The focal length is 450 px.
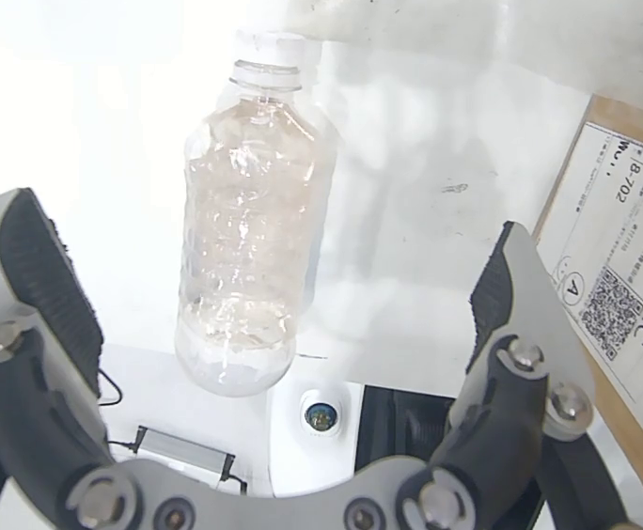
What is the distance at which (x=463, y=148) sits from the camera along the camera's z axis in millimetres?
230

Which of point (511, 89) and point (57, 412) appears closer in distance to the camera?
point (57, 412)

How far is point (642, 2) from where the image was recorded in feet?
0.598

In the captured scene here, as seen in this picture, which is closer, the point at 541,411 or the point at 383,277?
the point at 541,411

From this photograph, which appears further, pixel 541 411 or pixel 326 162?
pixel 326 162

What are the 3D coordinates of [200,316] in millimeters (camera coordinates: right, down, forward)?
(-59, 25, 221)

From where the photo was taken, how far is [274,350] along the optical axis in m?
0.235

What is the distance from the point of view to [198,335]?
8.87 inches

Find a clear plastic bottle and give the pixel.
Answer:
(250, 257)

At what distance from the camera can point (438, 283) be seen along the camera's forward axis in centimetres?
27.4

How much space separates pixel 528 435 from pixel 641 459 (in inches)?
4.92

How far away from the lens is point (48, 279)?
0.094 meters

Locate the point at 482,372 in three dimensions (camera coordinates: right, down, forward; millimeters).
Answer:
(30, 20, 89)

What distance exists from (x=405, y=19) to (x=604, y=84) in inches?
3.79

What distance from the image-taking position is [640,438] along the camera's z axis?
16.7 centimetres

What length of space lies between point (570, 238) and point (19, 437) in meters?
0.227

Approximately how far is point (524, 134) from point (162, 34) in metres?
0.187

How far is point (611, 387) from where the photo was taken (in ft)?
0.606
